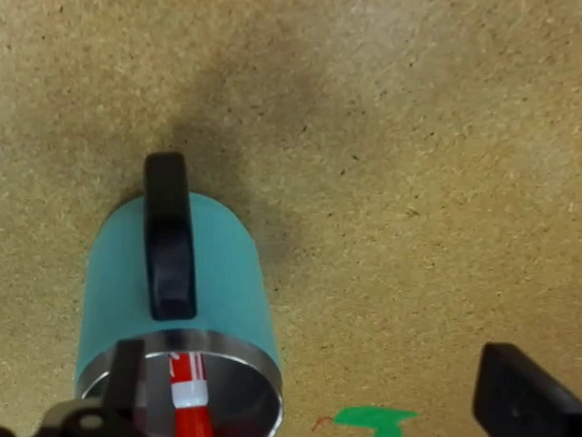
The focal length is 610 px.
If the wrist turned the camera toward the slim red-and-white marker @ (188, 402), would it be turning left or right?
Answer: left
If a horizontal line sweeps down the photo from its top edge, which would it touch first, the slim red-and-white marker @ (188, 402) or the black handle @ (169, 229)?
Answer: the black handle
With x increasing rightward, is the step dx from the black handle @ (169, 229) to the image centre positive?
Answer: yes
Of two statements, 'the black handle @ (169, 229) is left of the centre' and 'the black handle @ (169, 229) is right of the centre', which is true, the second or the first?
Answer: the first
